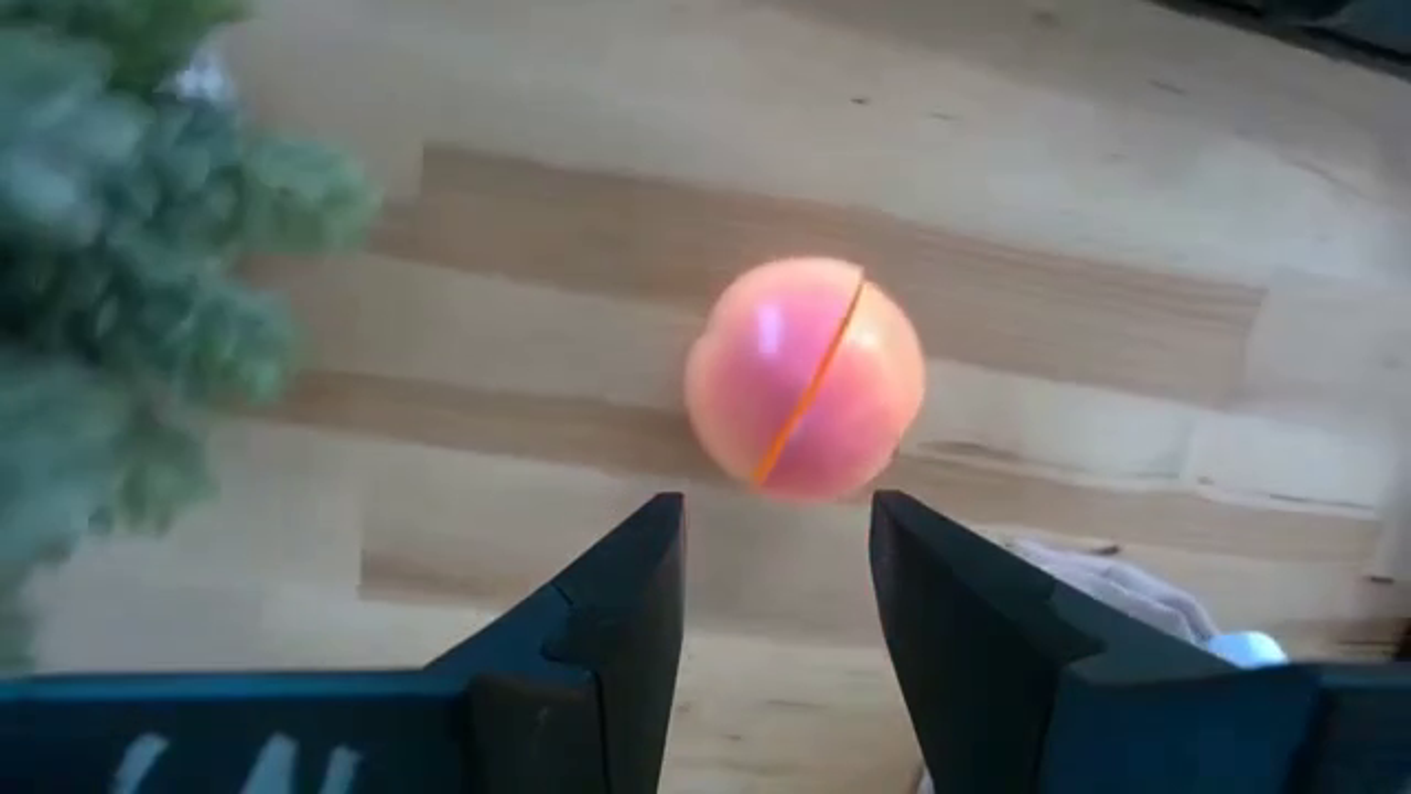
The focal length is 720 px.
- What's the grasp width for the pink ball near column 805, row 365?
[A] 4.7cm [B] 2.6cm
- A
